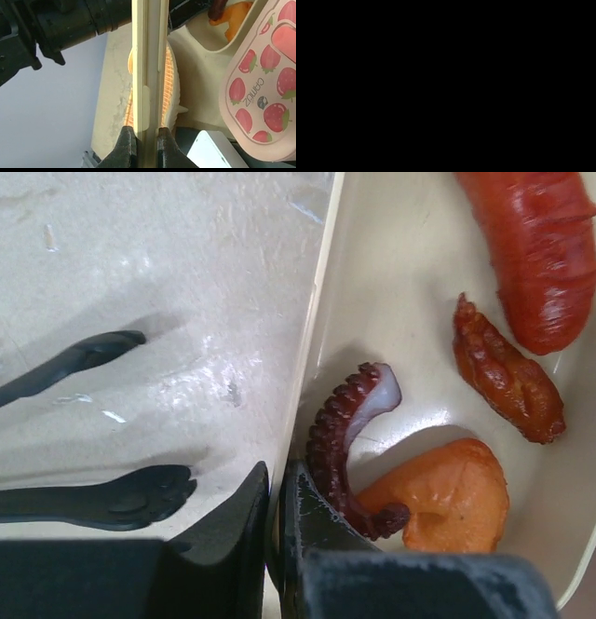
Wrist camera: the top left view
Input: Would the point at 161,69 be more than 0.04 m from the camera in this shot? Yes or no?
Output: Yes
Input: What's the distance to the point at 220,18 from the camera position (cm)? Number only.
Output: 34.3
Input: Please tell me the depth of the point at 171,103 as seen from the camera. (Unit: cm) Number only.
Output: 34.6
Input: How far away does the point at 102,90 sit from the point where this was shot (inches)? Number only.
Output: 31.3
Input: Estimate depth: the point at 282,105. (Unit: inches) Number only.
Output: 8.5
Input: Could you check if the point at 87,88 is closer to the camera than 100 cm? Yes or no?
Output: Yes
